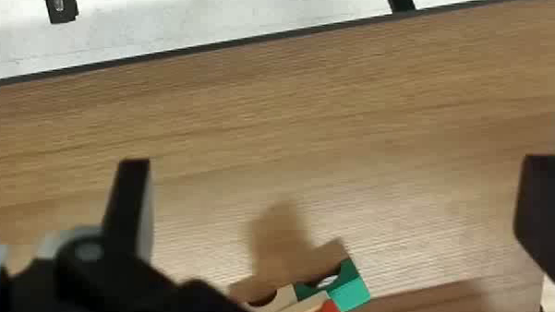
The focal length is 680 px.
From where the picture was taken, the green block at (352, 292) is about twenty-five inches away.
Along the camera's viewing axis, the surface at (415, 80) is twenty-two inches out.
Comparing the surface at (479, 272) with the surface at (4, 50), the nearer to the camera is the surface at (479, 272).
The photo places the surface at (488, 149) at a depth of twenty-four inches.
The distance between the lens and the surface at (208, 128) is twenty-two inches.
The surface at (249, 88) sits twenty-one inches from the camera.
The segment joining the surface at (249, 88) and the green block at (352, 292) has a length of nine inches.
